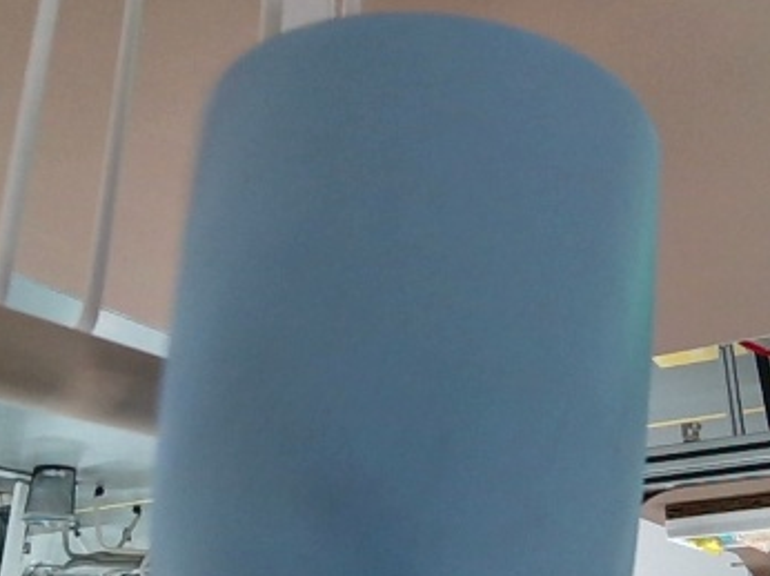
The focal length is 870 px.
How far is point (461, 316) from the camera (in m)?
0.092
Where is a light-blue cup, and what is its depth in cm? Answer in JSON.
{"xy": [410, 439], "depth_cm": 9.1}
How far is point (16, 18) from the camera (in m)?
0.297
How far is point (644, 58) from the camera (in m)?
0.332
